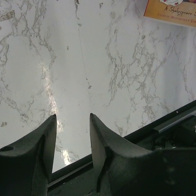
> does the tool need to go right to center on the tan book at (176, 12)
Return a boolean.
true
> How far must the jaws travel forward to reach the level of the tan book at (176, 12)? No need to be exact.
Still 22 centimetres.
